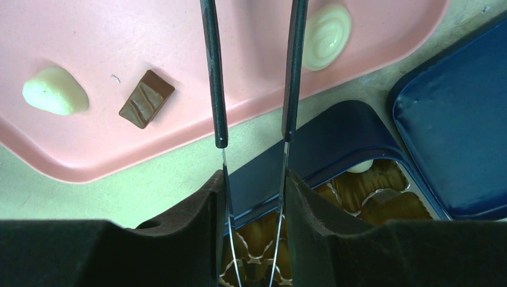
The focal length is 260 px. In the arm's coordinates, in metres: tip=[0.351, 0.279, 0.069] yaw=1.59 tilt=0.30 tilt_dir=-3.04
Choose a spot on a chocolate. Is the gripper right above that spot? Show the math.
Chocolate: at (150, 95)
Where the gripper would land: (258, 126)
Offset right in the image ~ -0.067 m
Offset up in the image ~ 0.032 m
Image right, in the arm's axes = (cos(yaw), sin(yaw)) = (cos(1.59), sin(1.59)) = (-0.019, 1.000)
Image up, in the arm's axes = (-sin(yaw), cos(yaw)) = (-1.000, -0.019)
Move = offset right * image right + offset up * image up = -0.067 * (-0.019, 1.000) + 0.032 * (-1.000, -0.019) = (-0.031, -0.068) m
New position = tip + move = (0.351, 0.279) + (-0.031, -0.068) = (0.320, 0.211) m
Distance to move = sqrt((-0.031)**2 + (-0.068)**2) = 0.075 m
Lined up (within 0.02 m)? 0.075 >= 0.02, so no
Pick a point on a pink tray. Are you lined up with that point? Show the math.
Pink tray: at (118, 38)
Where the gripper would land: (258, 126)
Offset right in the image ~ -0.085 m
Offset up in the image ~ 0.064 m
Image right, in the arm's axes = (cos(yaw), sin(yaw)) = (cos(1.59), sin(1.59)) = (-0.019, 1.000)
Image up, in the arm's axes = (-sin(yaw), cos(yaw)) = (-1.000, -0.019)
Move = offset right * image right + offset up * image up = -0.085 * (-0.019, 1.000) + 0.064 * (-1.000, -0.019) = (-0.062, -0.086) m
New position = tip + move = (0.351, 0.279) + (-0.062, -0.086) = (0.289, 0.193) m
Distance to move = sqrt((-0.062)**2 + (-0.086)**2) = 0.106 m
Lined up (within 0.02 m)? 0.106 >= 0.02, so no
